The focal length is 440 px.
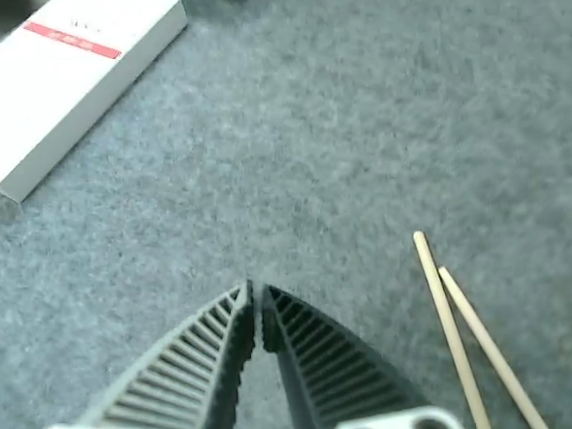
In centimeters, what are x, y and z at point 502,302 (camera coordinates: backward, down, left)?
(-21.0, 4.2, -10.4)

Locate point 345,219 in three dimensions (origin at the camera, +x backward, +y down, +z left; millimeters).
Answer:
(-243, 3, -33)

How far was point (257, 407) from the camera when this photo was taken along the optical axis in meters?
0.200

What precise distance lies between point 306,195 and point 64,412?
0.166 m

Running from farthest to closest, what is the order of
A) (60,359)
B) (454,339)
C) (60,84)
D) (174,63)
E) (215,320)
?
(174,63)
(60,84)
(60,359)
(454,339)
(215,320)

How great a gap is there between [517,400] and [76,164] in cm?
28.1

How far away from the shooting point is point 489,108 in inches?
10.61

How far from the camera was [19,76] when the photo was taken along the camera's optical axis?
0.302 meters

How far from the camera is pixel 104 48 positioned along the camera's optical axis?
0.307m

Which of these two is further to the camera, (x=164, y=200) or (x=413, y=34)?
(x=413, y=34)

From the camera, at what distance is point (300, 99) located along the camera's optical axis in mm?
293

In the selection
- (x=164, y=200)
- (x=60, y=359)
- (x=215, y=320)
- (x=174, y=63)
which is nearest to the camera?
(x=215, y=320)

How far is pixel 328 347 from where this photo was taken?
10.2cm

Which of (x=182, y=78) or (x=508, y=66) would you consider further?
(x=182, y=78)

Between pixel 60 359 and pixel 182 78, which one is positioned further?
pixel 182 78

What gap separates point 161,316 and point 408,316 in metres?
0.126

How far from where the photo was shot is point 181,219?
0.843ft

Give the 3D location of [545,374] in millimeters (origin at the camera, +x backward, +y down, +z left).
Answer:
(-192, 71, -115)

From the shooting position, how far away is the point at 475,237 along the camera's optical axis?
0.228m

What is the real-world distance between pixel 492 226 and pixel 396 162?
6.3 cm

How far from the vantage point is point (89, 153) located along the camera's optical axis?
0.958 ft

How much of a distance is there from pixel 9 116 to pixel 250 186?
165 mm

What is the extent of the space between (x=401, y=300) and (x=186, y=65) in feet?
0.743
